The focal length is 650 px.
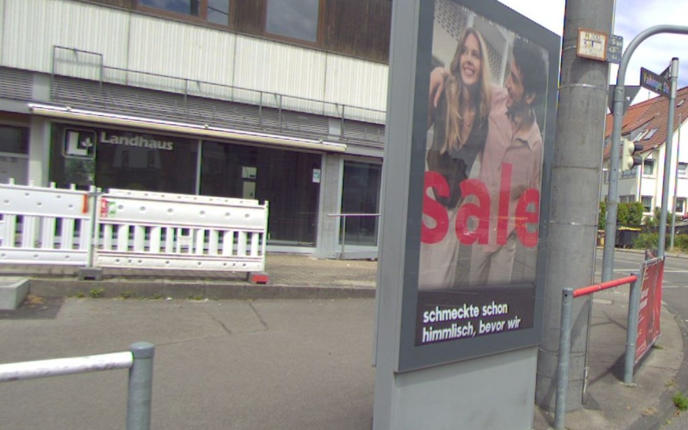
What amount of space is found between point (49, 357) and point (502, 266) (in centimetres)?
394

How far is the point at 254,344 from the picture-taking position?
6.34 metres

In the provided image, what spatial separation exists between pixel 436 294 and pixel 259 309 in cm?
522

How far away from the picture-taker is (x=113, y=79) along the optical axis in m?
13.5

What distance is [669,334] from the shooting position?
7733mm

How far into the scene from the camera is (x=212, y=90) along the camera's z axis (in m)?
14.1

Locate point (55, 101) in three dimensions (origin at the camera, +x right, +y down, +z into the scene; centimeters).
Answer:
(-524, -201, 1314)

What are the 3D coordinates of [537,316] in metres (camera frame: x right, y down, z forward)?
(1.21, 0.61, 3.93)

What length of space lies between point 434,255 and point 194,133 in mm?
11375

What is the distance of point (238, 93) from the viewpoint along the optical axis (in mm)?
14337

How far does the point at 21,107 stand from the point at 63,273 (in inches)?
202

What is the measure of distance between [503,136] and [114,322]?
16.3ft

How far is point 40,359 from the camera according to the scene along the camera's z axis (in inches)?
220

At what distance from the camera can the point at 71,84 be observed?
13.4 metres

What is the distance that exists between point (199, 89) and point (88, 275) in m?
6.36

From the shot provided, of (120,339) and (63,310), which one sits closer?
(120,339)

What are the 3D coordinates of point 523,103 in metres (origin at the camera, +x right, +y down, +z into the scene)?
(1.08, -0.64, 3.80)

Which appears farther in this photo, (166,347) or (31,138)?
(31,138)

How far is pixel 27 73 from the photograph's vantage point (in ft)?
42.9

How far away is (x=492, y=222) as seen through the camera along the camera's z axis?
364 cm

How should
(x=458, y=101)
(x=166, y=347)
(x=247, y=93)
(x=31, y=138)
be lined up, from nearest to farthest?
(x=458, y=101)
(x=166, y=347)
(x=31, y=138)
(x=247, y=93)

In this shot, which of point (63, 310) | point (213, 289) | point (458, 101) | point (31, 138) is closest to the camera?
point (458, 101)

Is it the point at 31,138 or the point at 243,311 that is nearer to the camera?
the point at 243,311
